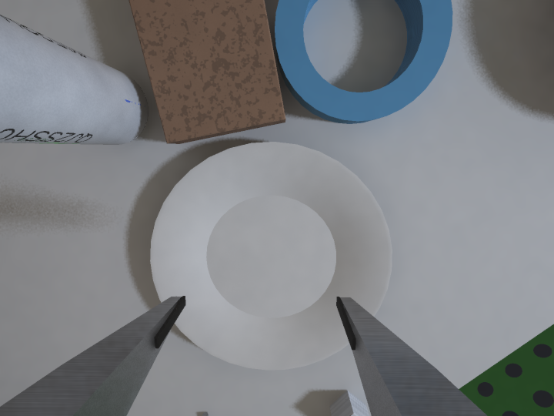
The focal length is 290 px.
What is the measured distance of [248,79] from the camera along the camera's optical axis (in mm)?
188

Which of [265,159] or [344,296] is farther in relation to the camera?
[344,296]

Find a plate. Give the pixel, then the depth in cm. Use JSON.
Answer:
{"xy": [270, 253], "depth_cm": 23.7}

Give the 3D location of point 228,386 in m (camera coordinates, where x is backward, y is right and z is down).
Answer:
(-0.268, -0.045, 0.165)

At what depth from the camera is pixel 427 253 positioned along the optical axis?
0.24m

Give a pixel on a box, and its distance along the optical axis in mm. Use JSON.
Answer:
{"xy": [209, 66], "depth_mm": 186}

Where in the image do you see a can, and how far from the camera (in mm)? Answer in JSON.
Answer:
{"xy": [63, 94], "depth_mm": 131}

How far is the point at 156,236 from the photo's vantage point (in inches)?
8.71

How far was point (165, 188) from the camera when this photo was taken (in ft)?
0.76

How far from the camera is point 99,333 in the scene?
0.847ft

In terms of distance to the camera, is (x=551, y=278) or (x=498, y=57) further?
(x=551, y=278)

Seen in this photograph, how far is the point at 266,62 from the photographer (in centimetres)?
18.6

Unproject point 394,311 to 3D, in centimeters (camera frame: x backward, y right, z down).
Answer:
(-25.0, 10.2, 9.0)

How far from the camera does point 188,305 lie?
9.34 inches

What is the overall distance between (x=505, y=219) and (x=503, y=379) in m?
0.47

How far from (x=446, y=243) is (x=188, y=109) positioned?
0.22 meters

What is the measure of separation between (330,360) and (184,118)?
0.24 metres

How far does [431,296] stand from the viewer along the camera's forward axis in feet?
0.81

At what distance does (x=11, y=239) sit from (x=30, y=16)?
17.3cm

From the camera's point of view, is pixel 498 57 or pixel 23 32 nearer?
pixel 23 32
